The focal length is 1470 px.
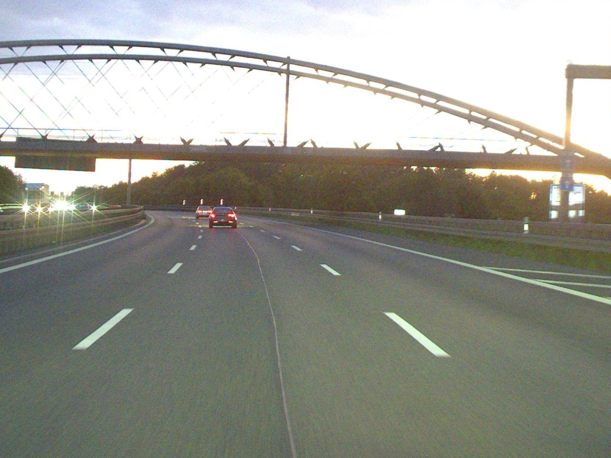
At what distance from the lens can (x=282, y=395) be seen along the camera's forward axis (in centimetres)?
1194

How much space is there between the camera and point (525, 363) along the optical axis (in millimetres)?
14346

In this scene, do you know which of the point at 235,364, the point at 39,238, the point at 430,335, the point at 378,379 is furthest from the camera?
the point at 39,238

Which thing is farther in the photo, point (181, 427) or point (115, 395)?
point (115, 395)

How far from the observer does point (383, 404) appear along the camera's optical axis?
11.4 m

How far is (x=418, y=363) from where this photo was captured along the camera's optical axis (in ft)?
47.2

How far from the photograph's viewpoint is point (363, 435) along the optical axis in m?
9.87

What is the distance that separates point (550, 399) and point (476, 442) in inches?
91.5

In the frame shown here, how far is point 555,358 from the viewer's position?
1492 cm

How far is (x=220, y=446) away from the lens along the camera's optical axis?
940cm

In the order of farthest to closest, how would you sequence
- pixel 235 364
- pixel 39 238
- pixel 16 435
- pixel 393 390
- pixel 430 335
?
pixel 39 238 > pixel 430 335 > pixel 235 364 > pixel 393 390 > pixel 16 435

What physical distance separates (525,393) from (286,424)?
264 centimetres

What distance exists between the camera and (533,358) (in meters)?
14.9

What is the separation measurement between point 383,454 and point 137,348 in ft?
22.2

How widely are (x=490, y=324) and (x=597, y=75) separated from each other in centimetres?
4668

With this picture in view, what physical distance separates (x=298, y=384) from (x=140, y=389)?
138cm

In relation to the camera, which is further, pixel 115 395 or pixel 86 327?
pixel 86 327

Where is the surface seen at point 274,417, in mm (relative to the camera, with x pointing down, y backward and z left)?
(1353, -10636, 226)

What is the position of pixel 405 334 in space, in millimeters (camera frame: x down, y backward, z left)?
(1237, -17444, -1183)

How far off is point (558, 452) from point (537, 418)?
1597mm

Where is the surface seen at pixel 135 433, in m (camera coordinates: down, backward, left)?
(1.37, -9.89, 1.14)

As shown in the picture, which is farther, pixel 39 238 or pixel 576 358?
pixel 39 238

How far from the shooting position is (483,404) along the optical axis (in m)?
11.4
